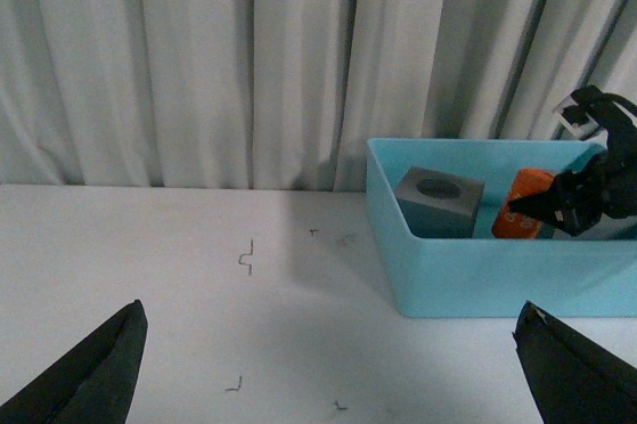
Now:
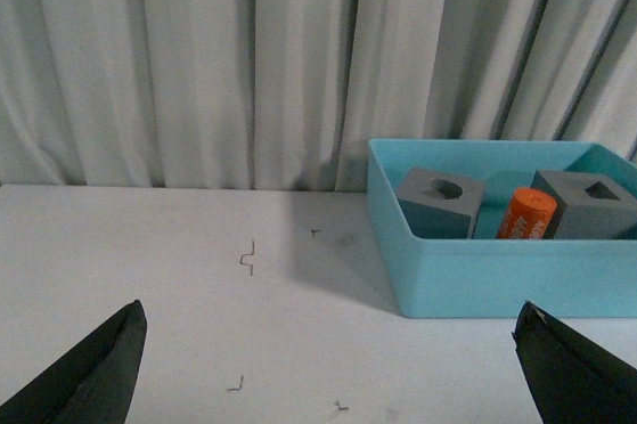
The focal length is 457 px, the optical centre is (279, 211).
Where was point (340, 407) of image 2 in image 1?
[339, 407]
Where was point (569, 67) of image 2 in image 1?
[568, 66]
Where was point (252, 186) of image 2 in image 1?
[251, 185]
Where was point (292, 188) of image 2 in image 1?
[290, 188]
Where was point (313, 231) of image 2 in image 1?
[312, 231]
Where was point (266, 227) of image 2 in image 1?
[264, 226]
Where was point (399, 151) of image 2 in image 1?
[398, 150]
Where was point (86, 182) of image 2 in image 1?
[84, 182]
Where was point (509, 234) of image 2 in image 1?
[507, 233]
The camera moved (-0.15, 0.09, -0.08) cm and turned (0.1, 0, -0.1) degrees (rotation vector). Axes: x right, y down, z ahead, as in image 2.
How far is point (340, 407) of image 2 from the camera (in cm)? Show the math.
In image 1: (339, 407)
Lens distortion: small
Corrected for the turn = (339, 407) rotated by (-0.1, 0, 0.1) degrees = (339, 408)
Shift in x = 339 - 340 = -1 px, too small to triangulate
Estimated depth ≈ 37.3 cm
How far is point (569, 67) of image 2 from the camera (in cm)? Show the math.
In image 1: (568, 66)
Lens distortion: small
Corrected for the turn = (568, 66) rotated by (-0.1, 0, 0.1) degrees = (568, 67)
Shift in x = 568 - 569 = -1 px, too small to triangulate
Estimated depth ≈ 56.8 cm
